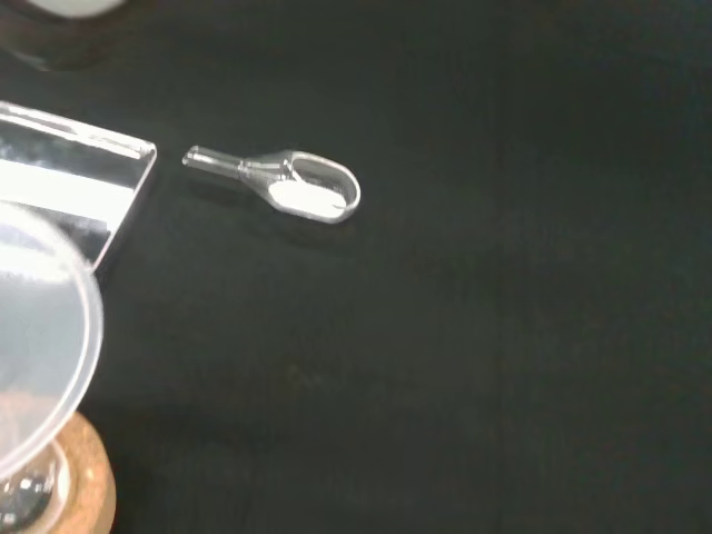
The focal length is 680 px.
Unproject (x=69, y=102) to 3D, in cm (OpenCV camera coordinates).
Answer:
(-17.8, -10.2, 42.3)

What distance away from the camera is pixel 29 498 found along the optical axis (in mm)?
270

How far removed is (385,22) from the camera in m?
0.529

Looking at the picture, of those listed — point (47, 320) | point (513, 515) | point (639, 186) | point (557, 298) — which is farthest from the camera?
point (639, 186)

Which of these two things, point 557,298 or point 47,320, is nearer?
point 47,320

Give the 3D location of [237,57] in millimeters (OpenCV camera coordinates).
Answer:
(-85, -147, 475)

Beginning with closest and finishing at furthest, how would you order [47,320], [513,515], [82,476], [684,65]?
[47,320] < [82,476] < [513,515] < [684,65]

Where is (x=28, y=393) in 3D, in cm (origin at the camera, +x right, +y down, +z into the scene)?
(-8.5, 3.2, 17.7)

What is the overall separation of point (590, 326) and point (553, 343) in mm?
29

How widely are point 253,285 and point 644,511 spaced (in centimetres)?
23.4

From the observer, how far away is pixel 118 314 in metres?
0.351

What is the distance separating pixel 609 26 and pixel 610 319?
302mm

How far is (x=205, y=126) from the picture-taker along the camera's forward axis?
17.08 inches

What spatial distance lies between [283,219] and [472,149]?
149mm

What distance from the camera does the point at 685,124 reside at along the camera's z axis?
0.529m

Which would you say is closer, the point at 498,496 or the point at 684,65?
the point at 498,496

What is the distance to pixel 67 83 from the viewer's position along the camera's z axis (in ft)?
1.416

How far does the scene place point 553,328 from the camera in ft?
1.305

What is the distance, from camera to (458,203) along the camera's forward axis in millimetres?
439

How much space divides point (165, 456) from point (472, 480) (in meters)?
0.148

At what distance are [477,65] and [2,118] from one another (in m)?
0.330

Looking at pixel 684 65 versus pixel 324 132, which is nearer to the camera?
pixel 324 132

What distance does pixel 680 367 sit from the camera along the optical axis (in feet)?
1.310
